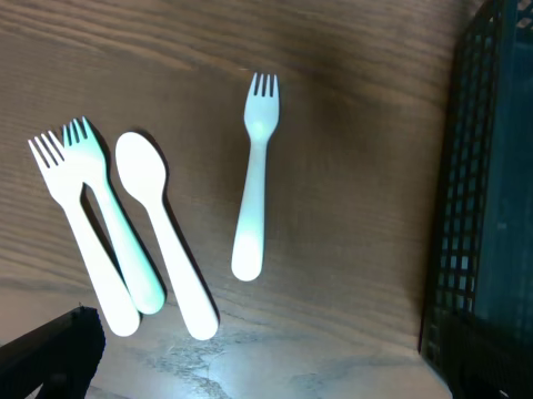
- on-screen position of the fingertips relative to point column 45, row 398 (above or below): Above
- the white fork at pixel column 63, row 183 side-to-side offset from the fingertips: Left 15 cm
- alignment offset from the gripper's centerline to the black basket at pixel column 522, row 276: Right 19 cm and down 10 cm
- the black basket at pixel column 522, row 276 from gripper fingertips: 26 cm
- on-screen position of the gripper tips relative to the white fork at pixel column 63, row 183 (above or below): Below
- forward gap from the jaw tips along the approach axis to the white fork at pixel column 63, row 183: 17 cm
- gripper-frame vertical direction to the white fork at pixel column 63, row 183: Down
